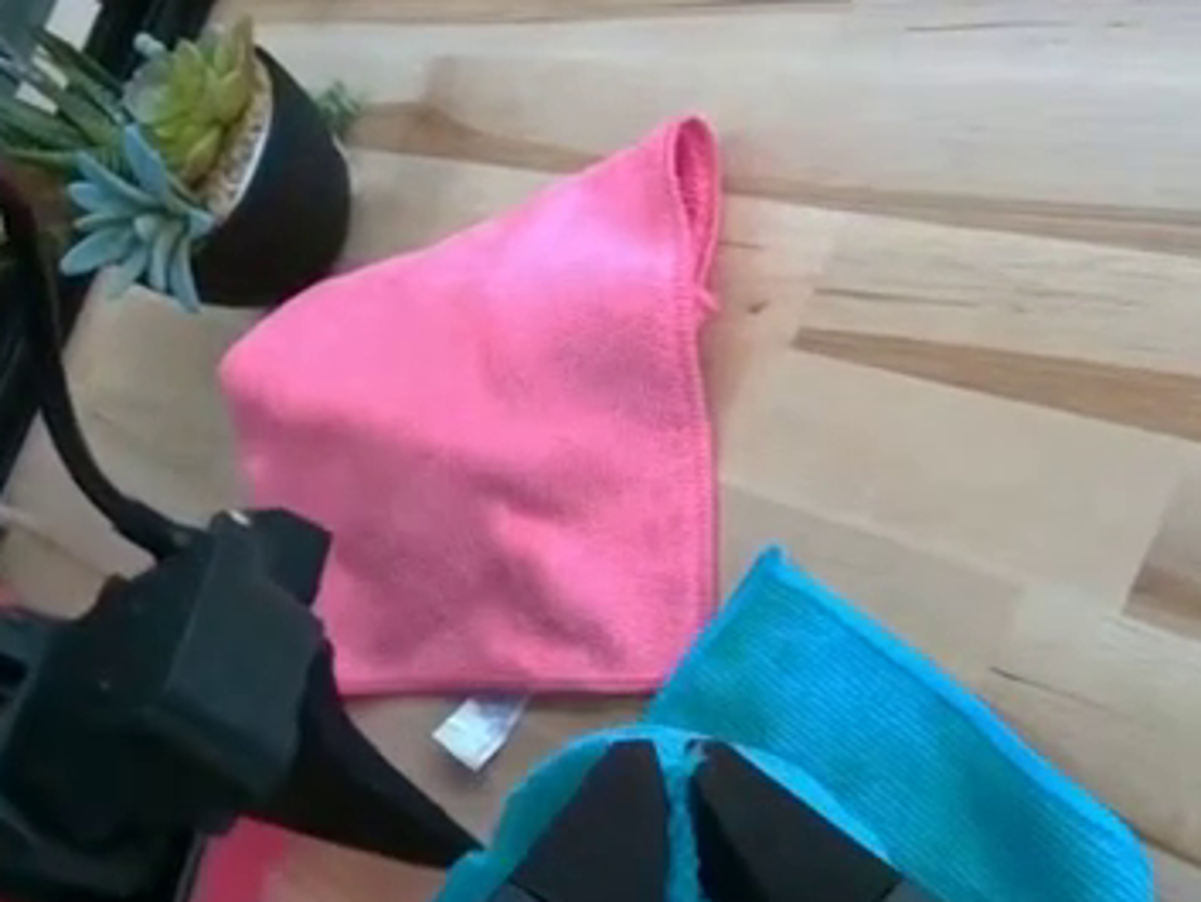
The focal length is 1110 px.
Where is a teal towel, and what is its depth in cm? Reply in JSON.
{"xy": [930, 822], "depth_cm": 26.0}
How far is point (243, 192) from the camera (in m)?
0.40
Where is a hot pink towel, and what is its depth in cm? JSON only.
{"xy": [467, 393], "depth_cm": 35.2}
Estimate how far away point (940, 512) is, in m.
0.29
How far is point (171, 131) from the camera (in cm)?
40.2
